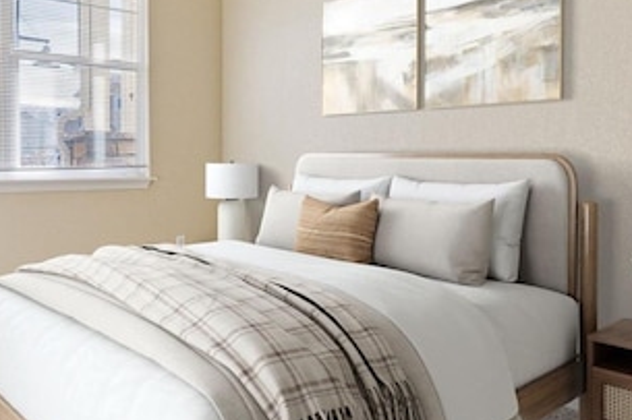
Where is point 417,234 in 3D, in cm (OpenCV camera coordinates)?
(41, 9, 261)

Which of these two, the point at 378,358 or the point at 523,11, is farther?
the point at 523,11

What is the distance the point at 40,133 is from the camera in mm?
3696

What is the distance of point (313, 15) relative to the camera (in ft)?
12.7

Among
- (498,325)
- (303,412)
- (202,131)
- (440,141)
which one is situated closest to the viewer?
(303,412)

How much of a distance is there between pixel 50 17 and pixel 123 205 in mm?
1332

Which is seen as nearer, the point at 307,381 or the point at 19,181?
the point at 307,381

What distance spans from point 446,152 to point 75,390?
87.8 inches

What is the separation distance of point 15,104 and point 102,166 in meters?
0.70

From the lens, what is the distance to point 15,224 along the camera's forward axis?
3.60 meters

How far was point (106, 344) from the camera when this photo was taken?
5.57ft

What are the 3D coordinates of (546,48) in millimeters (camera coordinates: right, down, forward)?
(1028, -740, 2815)

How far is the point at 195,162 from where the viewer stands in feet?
14.8

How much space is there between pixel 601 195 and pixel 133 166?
9.51 ft

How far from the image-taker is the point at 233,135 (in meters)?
4.53

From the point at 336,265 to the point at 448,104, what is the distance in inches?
46.1

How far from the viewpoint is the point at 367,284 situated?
215cm

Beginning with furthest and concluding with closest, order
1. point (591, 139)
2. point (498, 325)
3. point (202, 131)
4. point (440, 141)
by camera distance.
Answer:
point (202, 131) → point (440, 141) → point (591, 139) → point (498, 325)

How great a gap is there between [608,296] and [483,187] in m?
0.68

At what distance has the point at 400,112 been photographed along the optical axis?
135 inches

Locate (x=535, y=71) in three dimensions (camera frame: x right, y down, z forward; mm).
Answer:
(996, -647, 2863)

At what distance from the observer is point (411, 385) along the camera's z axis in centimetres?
169

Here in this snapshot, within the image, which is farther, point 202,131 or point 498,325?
point 202,131
